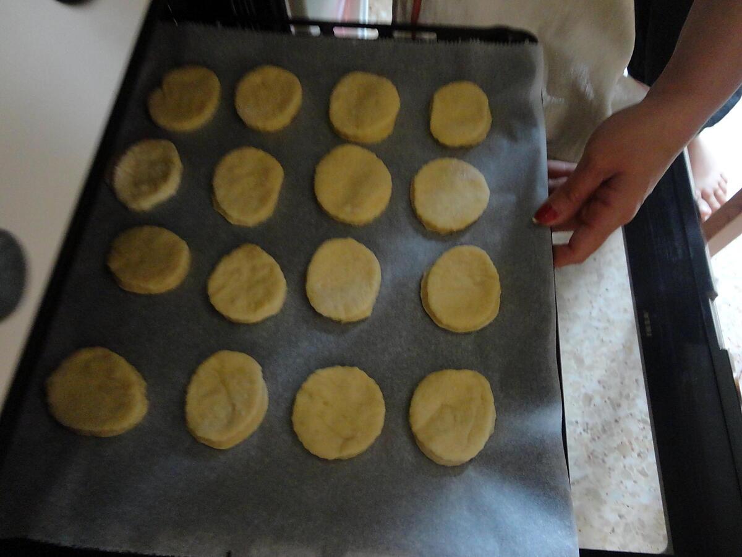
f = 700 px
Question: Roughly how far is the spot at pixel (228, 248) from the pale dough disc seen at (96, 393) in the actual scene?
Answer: Roughly 0.141 m.

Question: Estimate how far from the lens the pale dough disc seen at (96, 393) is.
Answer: Roughly 0.477 m.

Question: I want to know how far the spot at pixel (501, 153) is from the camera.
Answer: Roughly 0.561 m.

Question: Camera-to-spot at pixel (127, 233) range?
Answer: Roughly 0.525 m.

